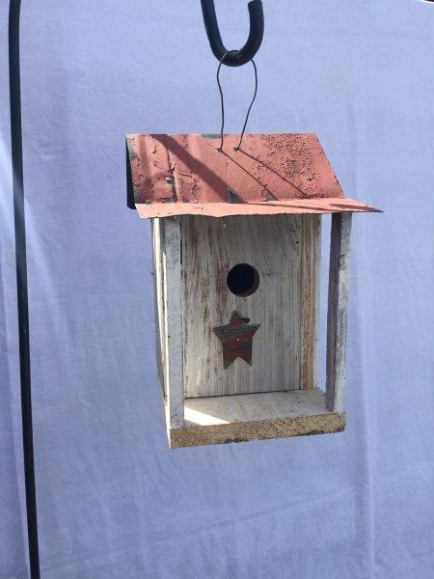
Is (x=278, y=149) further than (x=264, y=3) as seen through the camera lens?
No

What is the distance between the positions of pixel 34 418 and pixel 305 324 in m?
0.86

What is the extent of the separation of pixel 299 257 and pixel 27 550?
114cm

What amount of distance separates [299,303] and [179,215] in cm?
31

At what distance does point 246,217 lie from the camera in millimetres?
908

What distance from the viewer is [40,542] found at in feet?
5.12

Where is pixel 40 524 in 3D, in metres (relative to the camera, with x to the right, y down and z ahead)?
(-0.46, 0.61, 1.56)

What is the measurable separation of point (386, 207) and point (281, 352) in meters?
0.79

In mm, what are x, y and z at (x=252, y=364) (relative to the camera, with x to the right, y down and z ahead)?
(56, 118, 943)

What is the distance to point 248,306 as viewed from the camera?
3.04 feet

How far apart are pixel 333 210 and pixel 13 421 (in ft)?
3.48

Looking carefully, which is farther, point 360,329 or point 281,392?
point 360,329

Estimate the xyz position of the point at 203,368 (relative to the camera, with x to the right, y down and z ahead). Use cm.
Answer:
(-2, 12, 93)

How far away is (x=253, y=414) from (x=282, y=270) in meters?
0.23

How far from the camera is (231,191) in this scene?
0.84m

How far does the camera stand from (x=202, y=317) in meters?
0.90

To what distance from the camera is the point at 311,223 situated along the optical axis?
0.92 m

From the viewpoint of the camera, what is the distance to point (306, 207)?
0.75m

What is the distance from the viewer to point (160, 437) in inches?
63.1

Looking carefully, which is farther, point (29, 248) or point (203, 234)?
point (29, 248)

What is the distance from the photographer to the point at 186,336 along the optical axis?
91 centimetres
